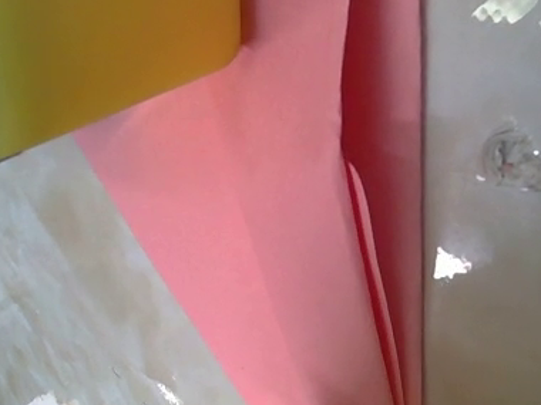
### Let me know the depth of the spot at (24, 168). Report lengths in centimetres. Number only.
17.0

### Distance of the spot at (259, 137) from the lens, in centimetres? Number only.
9.0

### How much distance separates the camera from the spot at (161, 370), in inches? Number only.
5.5

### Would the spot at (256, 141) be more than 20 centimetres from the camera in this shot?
No.

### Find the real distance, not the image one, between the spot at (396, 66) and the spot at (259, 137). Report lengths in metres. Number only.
0.028

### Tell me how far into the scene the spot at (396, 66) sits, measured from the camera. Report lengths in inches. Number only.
2.7

